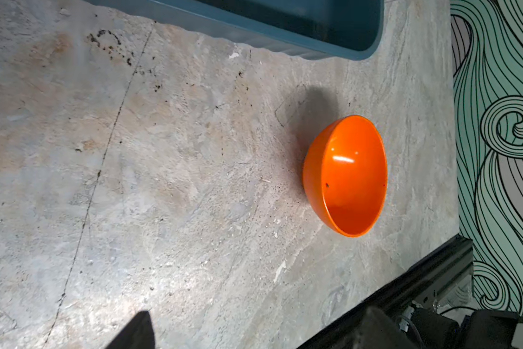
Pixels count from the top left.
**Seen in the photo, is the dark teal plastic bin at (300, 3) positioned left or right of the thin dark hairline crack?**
Right.

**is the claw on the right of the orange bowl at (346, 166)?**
No.

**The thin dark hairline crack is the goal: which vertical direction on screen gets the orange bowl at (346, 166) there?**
Down.

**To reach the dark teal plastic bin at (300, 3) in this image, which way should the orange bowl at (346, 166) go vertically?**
Up.

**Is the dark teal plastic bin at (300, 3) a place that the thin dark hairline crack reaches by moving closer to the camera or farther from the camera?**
Farther.

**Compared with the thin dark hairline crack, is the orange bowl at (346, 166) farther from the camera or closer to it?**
Farther.

